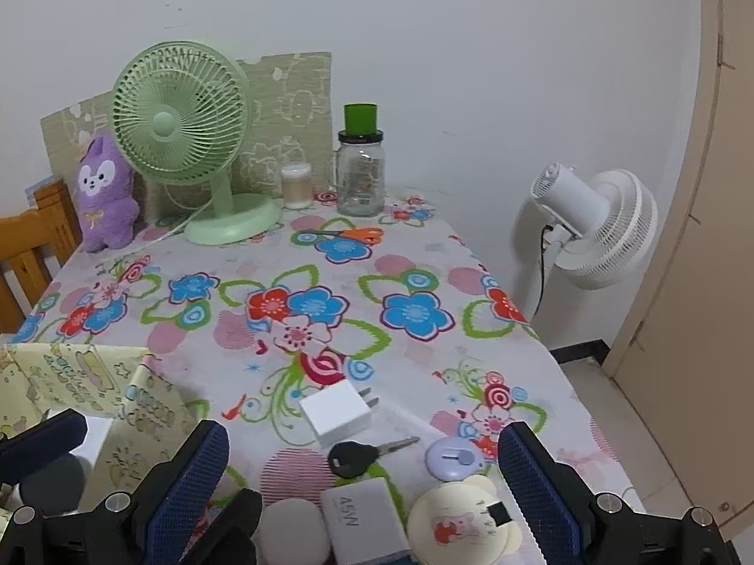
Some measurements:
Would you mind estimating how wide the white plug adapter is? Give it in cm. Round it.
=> 4
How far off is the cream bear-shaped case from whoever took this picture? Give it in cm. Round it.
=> 21
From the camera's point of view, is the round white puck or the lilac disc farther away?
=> lilac disc
